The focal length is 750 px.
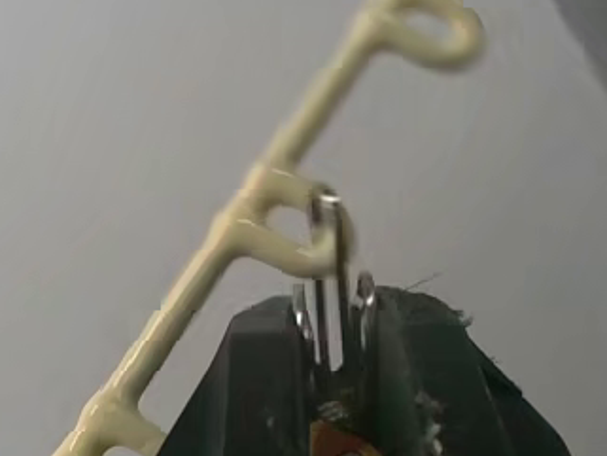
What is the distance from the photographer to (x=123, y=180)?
728 millimetres

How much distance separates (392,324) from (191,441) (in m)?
0.029

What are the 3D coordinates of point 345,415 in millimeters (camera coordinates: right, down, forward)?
(6, 25, 97)

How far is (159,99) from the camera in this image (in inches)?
28.86

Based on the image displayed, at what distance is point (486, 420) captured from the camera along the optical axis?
0.072m

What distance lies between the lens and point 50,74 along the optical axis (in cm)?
71.2

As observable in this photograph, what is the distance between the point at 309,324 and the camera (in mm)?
98

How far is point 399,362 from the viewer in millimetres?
81

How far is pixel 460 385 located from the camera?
0.076 metres

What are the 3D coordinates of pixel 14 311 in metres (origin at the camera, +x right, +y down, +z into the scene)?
(-0.282, 0.080, 0.705)

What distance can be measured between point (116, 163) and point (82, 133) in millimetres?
43

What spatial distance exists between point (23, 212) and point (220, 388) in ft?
2.238

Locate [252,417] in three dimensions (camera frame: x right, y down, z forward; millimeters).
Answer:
(-5, 19, 73)

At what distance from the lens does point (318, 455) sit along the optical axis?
9.6 centimetres

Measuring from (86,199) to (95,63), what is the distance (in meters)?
0.132

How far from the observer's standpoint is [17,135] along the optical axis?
706 millimetres
